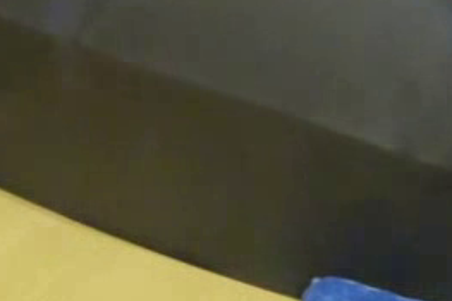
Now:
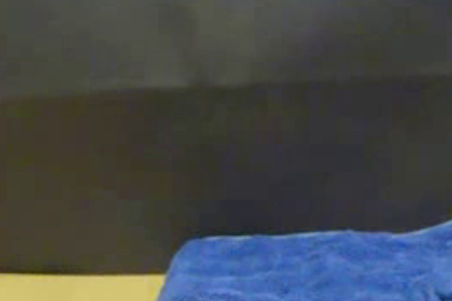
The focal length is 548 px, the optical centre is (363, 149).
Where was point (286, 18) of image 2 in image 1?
out of view
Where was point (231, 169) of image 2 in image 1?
[388, 228]
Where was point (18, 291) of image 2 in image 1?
[149, 268]
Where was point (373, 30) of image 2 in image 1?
out of view
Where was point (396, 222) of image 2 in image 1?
out of view
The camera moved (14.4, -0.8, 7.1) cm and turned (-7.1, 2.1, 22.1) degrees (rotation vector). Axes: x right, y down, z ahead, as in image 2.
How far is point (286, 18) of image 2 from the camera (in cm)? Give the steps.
In image 1: out of view, so can't triangulate
Estimated depth ≈ 47.2 cm
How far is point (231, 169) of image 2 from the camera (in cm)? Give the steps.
In image 1: (388, 228)
Lens distortion: too large to triangulate
Estimated depth ≈ 48.1 cm
